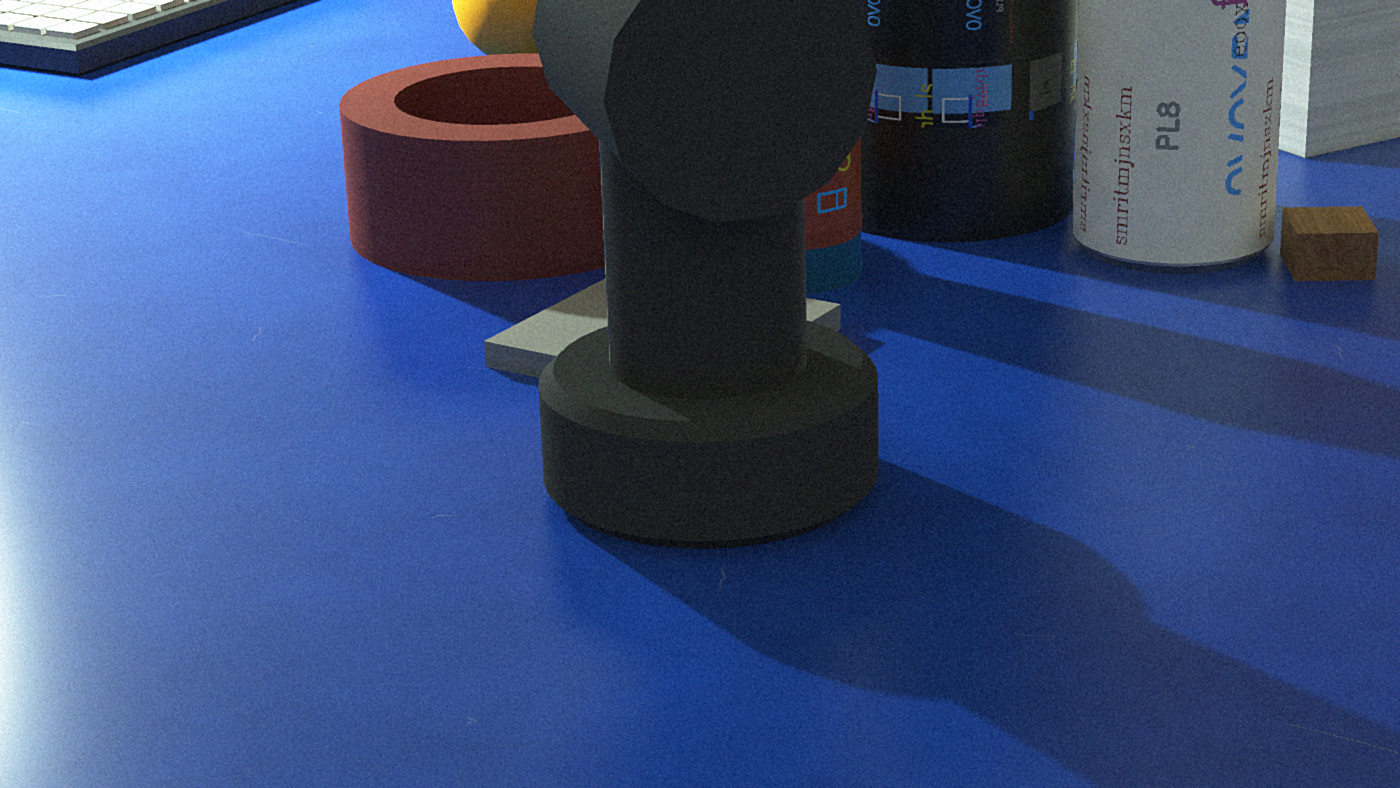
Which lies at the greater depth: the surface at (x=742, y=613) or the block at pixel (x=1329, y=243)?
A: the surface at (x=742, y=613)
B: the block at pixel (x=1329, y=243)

B

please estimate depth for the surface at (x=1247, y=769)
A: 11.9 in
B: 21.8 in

B

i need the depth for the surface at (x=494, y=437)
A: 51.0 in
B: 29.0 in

B

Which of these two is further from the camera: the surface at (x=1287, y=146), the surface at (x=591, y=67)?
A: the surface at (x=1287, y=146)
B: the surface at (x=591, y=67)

A

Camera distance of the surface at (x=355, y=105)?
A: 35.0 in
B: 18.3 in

A

